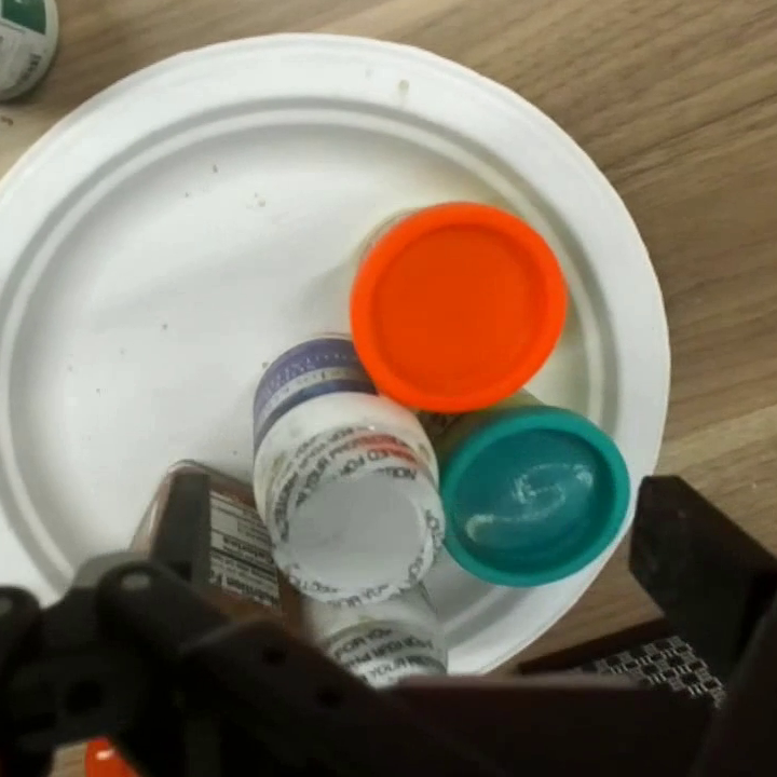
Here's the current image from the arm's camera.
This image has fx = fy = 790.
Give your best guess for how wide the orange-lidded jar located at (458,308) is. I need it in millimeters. 52
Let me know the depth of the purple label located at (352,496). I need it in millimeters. 172
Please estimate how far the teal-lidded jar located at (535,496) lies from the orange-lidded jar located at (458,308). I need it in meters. 0.057
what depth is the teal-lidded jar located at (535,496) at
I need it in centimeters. 20.8
